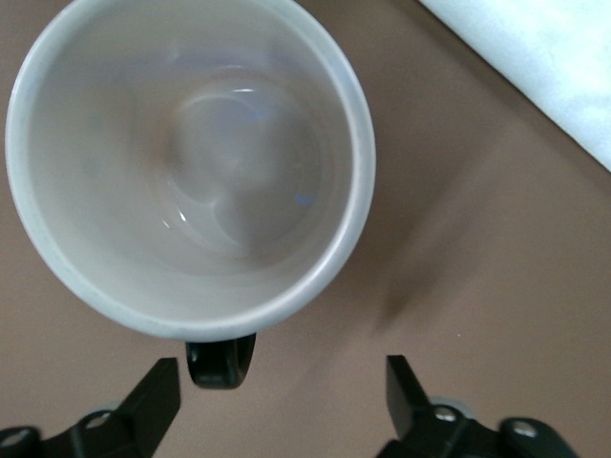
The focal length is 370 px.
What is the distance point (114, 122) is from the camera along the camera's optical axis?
0.132 metres

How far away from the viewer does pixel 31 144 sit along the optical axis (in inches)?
3.76

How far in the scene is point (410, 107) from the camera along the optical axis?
0.176 m

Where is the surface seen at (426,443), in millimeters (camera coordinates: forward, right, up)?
(92, 30, -53)

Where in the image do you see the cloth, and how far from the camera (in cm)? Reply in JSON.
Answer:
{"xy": [544, 68], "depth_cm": 17.4}

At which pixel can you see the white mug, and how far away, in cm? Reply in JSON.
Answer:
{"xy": [185, 162], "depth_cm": 17.5}

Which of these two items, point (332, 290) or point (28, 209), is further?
point (332, 290)

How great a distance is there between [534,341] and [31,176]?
0.227 metres

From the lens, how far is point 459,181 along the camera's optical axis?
181 millimetres

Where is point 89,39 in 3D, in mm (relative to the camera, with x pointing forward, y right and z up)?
(100, -60, 53)

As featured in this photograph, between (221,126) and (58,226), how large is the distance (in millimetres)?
93

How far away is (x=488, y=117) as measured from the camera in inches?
7.00

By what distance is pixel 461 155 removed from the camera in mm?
180

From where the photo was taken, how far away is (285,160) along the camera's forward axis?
178mm

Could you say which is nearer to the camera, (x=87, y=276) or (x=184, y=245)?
(x=87, y=276)

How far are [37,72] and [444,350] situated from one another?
201mm

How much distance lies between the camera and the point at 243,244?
182mm

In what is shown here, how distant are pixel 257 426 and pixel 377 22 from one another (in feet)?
0.697

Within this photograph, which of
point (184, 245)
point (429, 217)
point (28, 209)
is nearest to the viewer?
point (28, 209)
